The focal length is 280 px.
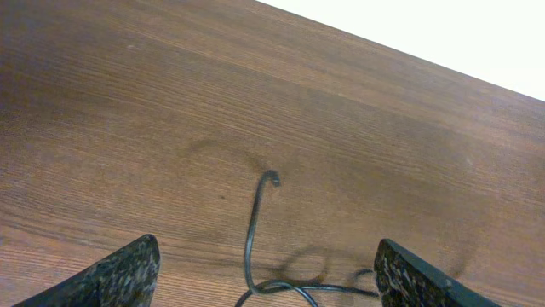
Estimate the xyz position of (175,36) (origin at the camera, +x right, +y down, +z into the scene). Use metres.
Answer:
(-0.139, -0.168, 0.393)

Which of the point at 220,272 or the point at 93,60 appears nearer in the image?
the point at 220,272

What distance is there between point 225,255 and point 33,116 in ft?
0.848

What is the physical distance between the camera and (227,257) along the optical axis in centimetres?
29.5

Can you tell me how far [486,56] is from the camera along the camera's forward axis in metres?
0.501

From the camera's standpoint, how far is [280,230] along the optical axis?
12.66 inches

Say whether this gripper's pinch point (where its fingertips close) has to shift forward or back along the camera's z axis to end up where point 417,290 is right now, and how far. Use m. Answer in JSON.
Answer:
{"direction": "back", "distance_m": 0.023}

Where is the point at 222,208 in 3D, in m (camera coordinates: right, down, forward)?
(-0.057, 0.062, 0.314)

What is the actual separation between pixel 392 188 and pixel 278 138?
6.92 inches

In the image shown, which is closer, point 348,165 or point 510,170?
point 348,165

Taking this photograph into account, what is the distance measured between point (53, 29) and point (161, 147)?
0.697 ft

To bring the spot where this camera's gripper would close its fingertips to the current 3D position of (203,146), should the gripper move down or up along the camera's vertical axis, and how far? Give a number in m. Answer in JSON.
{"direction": "up", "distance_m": 0.043}

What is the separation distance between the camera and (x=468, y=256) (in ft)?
1.233

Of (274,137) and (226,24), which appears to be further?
(226,24)

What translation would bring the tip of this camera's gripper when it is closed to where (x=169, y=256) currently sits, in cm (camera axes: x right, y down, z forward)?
(-10.5, 7.0, 18.5)

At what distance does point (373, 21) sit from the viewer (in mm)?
471

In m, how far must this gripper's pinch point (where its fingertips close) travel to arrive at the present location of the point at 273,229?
0.231

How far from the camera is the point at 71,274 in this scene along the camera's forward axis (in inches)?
9.96

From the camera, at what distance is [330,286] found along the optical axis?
31.0 cm

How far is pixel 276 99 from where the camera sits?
39.6 centimetres

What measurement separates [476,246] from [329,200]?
0.227 metres

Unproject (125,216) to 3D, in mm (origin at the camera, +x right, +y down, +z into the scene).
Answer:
(-153, 64, 284)

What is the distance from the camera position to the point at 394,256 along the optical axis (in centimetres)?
8.4

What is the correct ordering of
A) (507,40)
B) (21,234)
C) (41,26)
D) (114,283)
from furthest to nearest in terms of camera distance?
(507,40), (41,26), (21,234), (114,283)

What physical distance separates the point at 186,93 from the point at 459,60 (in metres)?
0.500

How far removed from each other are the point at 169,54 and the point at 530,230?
1.966ft

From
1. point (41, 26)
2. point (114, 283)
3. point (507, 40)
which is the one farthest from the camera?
point (507, 40)
